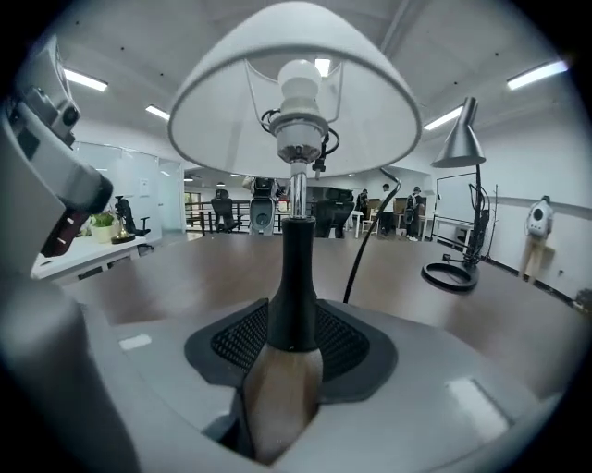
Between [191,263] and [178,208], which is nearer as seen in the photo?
[191,263]

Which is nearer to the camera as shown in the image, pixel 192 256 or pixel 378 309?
pixel 378 309

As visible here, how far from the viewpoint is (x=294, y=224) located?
0.127 metres

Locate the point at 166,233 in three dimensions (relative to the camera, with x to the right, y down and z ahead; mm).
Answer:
(-3920, 7, 3344)

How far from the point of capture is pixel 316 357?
0.376ft

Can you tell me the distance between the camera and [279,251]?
1.420 ft

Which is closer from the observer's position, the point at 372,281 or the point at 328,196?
the point at 372,281

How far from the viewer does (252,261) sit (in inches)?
13.68

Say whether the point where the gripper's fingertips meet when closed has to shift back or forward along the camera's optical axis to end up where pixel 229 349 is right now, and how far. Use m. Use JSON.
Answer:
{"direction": "back", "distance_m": 0.050}

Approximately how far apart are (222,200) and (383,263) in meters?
2.845

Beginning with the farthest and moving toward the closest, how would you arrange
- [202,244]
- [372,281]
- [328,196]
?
[328,196]
[202,244]
[372,281]

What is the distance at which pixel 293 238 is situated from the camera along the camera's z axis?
0.134 metres

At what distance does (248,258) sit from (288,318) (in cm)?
26.8

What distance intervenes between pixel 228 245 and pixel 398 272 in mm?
530

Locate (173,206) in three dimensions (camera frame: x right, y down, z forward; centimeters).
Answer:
(-380.8, -83.2, 351.3)

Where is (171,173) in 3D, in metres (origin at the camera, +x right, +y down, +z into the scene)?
(-3.816, -1.849, 3.273)

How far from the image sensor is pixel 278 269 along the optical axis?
1.029ft

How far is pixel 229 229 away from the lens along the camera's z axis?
275.5 cm

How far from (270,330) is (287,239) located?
0.344 ft

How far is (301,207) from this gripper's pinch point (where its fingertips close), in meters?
0.080

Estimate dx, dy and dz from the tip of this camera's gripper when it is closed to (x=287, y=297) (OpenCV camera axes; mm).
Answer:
(-2, 14, 33)

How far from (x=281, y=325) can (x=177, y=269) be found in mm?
303

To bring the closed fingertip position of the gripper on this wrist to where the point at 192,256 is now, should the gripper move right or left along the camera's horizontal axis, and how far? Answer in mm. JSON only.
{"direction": "left", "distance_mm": 296}

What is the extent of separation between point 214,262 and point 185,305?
166mm

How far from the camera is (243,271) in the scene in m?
0.297

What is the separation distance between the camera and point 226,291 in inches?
8.63

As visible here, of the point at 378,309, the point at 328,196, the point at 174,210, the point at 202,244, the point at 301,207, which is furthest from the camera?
the point at 174,210
